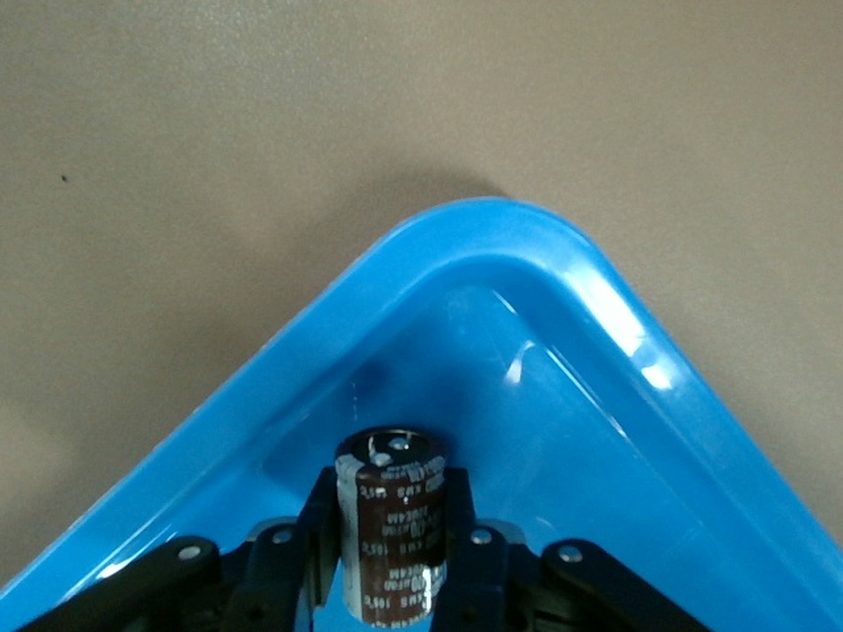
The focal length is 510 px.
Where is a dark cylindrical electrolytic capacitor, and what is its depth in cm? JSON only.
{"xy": [390, 468], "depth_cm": 12.4}
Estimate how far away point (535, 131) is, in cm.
14.0
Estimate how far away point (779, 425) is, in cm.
16.4
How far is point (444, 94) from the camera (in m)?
0.14
